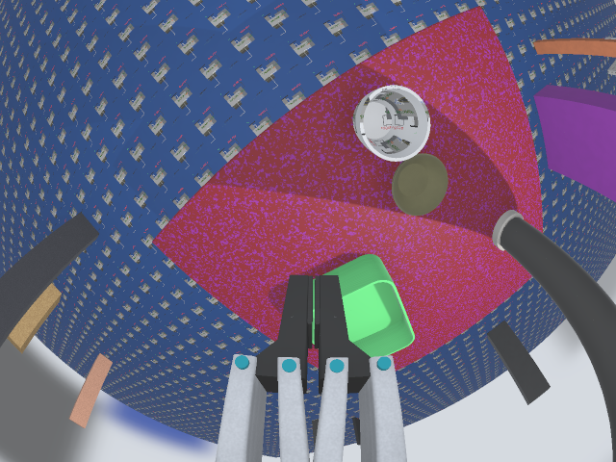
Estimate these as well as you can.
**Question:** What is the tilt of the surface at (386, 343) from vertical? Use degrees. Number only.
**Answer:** 0

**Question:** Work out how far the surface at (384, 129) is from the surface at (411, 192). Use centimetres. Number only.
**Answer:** 11

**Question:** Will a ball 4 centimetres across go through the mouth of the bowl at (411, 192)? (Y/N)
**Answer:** Y

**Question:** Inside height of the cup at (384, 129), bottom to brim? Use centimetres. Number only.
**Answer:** 8

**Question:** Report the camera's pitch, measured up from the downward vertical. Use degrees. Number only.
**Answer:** 28

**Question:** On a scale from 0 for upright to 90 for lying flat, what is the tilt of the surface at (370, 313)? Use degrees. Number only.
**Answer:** 90

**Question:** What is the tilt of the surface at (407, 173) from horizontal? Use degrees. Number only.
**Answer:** 2

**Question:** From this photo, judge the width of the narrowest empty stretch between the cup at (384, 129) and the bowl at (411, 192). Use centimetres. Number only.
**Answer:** 3

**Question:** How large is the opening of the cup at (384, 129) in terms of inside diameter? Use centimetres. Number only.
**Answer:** 8

